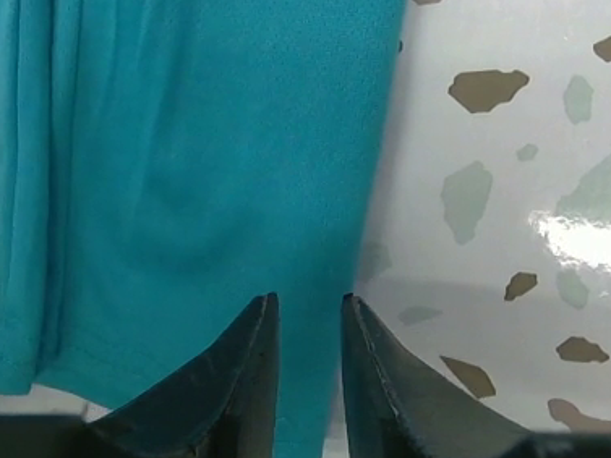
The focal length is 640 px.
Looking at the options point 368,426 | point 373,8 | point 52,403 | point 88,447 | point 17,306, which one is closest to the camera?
point 88,447

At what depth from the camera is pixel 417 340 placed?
0.605 feet

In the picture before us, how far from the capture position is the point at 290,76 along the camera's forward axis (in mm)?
170

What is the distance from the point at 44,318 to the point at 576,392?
16.1cm

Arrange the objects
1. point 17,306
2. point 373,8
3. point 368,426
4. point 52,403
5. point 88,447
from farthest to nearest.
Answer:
point 52,403 → point 17,306 → point 373,8 → point 368,426 → point 88,447

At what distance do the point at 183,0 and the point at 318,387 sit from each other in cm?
11.5

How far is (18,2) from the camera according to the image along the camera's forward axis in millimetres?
177

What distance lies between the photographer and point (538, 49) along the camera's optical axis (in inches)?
6.17

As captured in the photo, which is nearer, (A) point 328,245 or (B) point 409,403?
(B) point 409,403

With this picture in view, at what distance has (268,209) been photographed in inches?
7.06

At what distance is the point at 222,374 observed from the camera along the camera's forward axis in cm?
9.6

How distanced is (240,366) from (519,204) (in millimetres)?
99

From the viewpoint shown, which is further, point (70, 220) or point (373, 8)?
point (70, 220)

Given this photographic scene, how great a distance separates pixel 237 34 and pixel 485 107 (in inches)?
2.68

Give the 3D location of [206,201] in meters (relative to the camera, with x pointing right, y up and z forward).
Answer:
(-0.028, 0.008, 0.183)

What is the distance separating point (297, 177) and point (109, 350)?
8.5 centimetres

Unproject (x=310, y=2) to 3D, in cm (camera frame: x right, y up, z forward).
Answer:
(0.1, 5.8, 16.4)

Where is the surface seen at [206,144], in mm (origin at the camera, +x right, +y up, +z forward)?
(-28, 24, 180)

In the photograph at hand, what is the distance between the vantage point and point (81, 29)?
7.07 inches

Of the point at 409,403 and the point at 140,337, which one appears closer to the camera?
the point at 409,403

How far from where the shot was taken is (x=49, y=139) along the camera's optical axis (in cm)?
18.6

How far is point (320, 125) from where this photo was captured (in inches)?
6.71

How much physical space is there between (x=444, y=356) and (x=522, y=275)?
33 millimetres
